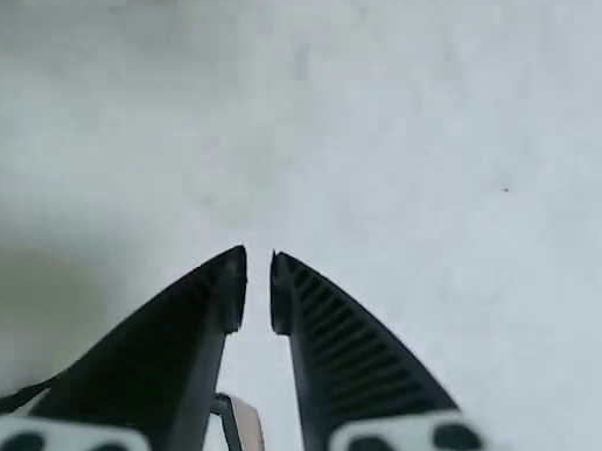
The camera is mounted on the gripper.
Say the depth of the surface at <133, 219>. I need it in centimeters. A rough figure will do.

19

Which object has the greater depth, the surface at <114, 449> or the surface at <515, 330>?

surface at <515, 330>

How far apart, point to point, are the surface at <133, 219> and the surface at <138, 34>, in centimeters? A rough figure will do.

7

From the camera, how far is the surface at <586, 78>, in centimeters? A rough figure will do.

17

